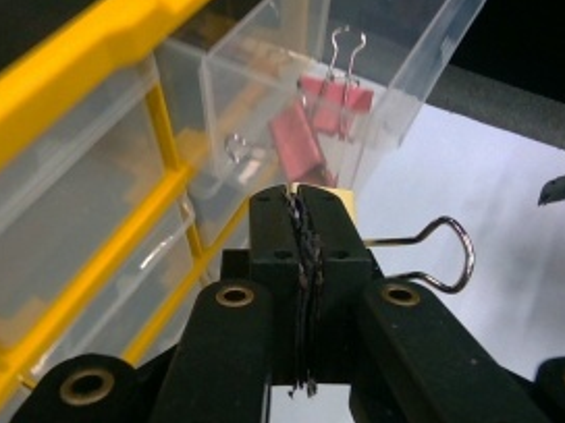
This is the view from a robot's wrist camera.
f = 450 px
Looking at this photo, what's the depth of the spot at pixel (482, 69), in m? roughly 1.358 meters
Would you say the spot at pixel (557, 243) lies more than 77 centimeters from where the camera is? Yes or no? no
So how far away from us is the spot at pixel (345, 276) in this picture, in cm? roughly 8.3 centimeters
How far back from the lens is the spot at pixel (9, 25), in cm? roughly 14.6 centimeters
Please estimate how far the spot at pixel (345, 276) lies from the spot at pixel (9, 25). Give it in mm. roughly 144 millimeters
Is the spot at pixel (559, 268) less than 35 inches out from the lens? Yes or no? yes
